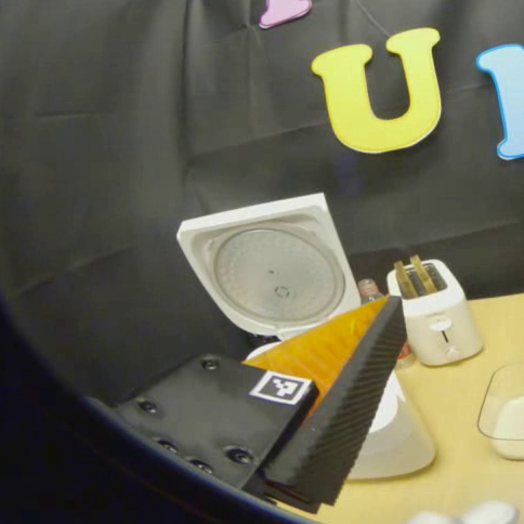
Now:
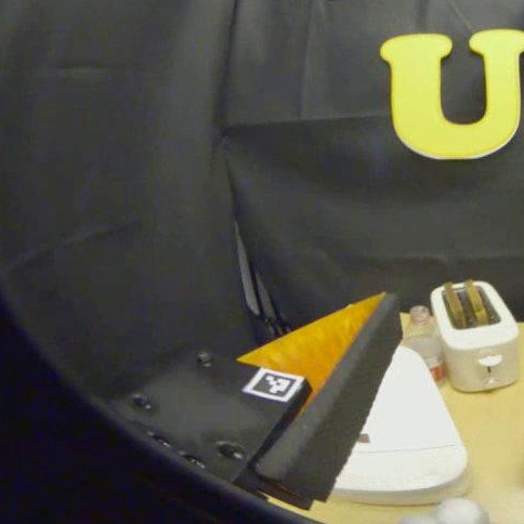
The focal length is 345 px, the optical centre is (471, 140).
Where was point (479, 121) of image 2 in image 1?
[405, 114]
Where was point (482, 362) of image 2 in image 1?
[434, 328]
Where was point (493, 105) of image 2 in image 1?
[415, 97]
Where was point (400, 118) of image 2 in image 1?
[336, 123]
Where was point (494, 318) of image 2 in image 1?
[441, 287]
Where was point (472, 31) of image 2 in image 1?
[388, 36]
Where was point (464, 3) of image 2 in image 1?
[379, 12]
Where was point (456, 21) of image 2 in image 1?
[373, 29]
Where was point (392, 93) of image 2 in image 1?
[327, 102]
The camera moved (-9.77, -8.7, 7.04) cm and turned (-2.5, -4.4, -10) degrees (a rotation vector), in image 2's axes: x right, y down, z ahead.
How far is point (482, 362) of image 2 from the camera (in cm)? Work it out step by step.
In image 1: (434, 328)
Lens distortion: too large to triangulate
Estimated depth ≈ 45.6 cm
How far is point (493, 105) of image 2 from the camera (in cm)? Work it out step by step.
In image 1: (415, 97)
Lens distortion: too large to triangulate
Estimated depth ≈ 79.7 cm
